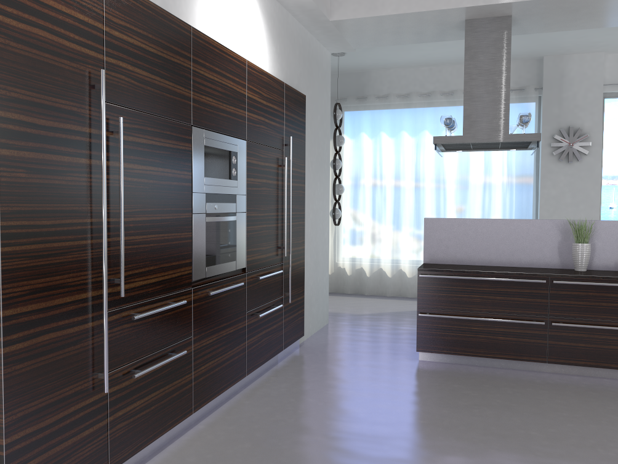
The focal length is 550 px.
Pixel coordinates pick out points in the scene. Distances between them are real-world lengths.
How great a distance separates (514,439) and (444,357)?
1631mm

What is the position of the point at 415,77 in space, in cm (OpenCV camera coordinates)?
(162, -233, 828)

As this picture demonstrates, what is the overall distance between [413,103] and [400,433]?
584 centimetres

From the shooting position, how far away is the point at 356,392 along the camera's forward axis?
13.6 ft

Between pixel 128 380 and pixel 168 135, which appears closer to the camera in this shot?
pixel 128 380

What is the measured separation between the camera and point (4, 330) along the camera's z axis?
207 centimetres

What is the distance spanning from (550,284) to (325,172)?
2758 mm

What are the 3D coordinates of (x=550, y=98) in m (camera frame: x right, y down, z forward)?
(3.35, -1.84, 7.58)

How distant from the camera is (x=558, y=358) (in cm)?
461

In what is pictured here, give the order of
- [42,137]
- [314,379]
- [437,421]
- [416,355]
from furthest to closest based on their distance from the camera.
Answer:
[416,355], [314,379], [437,421], [42,137]

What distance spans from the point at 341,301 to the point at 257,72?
14.9ft

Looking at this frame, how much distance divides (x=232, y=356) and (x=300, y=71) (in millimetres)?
2923

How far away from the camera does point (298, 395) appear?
4.08 meters

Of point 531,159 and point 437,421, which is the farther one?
point 531,159

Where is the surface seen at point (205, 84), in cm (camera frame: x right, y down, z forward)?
(-66, -95, 349)

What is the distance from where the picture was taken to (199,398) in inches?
138

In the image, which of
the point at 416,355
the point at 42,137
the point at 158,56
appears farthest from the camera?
the point at 416,355

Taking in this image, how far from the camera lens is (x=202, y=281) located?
354cm

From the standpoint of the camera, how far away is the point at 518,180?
7.84 m

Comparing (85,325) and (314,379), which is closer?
(85,325)

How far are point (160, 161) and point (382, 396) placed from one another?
2.36 metres

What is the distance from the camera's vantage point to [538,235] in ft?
16.6

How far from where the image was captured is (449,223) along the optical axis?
209 inches
